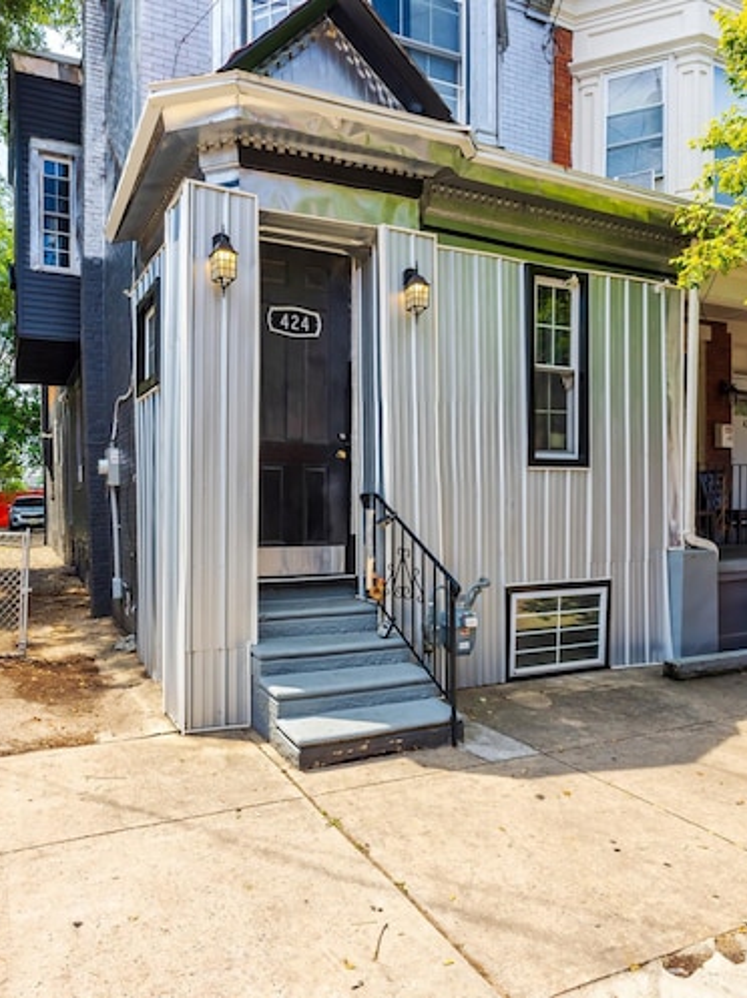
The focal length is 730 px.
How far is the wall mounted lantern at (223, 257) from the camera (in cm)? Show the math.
Endpoints: (224, 232), (221, 289)
Physical size ≈ 38.7 cm
Apparent size = sqrt((224 - 221)^2 + (289 - 232)^2) = 57 px
Depth = focal length * physical size / apparent size = 730 * 38.7 / 57 = 495.6 cm
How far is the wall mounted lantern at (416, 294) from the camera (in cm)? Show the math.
Endpoints: (413, 267), (420, 315)
Physical size ≈ 38.3 cm
Apparent size = sqrt((420 - 413)^2 + (315 - 267)^2) = 49 px
Depth = focal length * physical size / apparent size = 730 * 38.3 / 49 = 570.6 cm
